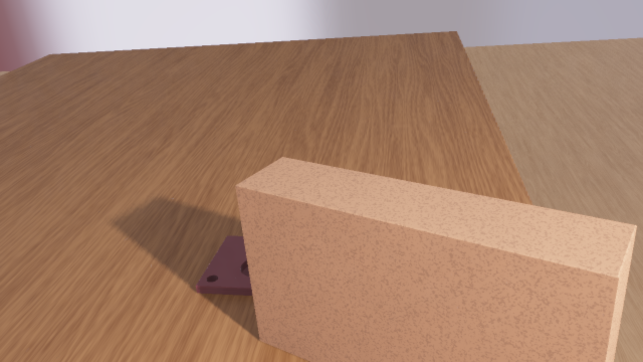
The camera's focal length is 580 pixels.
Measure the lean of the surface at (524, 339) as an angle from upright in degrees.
0°

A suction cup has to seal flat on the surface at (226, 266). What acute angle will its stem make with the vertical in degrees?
0°

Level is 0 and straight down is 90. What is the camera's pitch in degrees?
25°

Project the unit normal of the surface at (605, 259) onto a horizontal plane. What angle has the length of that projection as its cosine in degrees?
90°

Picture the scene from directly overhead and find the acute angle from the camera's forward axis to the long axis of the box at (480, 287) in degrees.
54°

